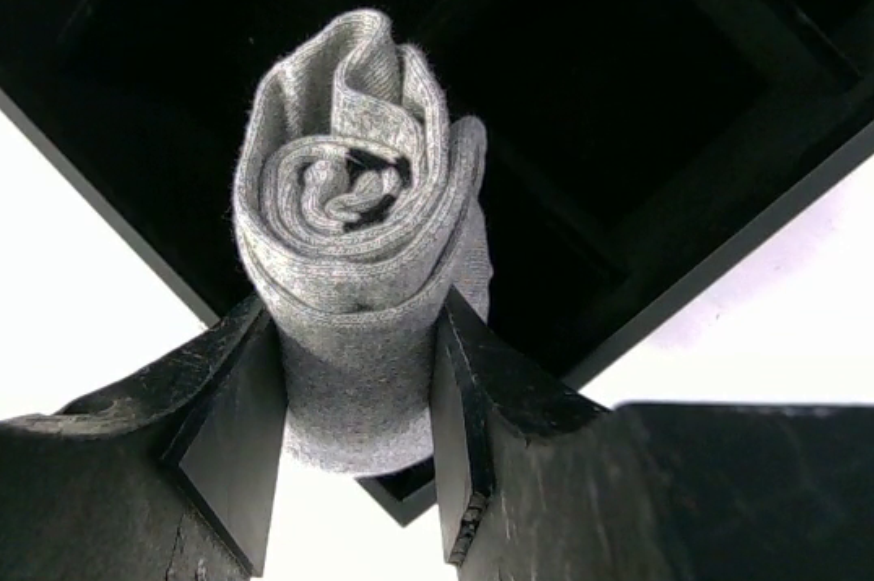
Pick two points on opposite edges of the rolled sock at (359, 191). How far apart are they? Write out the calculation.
Actual span ≈ 9.6 cm
Opposite edges: (355, 12), (367, 474)
Apparent span = √((367 − 355)² + (474 − 12)²) = 462 px
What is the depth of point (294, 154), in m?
0.116
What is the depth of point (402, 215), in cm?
10.9
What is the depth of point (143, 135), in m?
0.217
